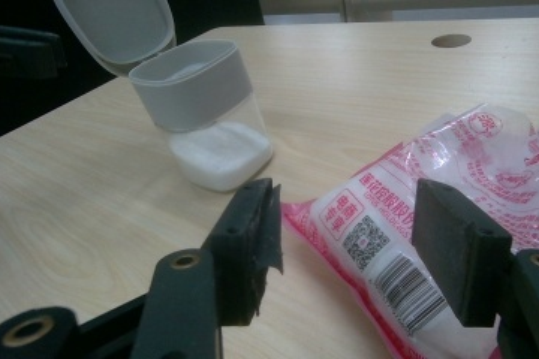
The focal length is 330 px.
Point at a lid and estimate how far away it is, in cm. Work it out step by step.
Position in the image: (123, 30)
Endpoints: (78, 38), (174, 38)
Apparent span = 174 − 78 = 96 px
Real span ≈ 7.1 cm
Distance from the camera = focal length × real span ÷ apparent span = 330 × 7.1 ÷ 96 = 24.4 cm
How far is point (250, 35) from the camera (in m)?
0.633
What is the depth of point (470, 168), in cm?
19.0
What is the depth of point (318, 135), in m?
0.319
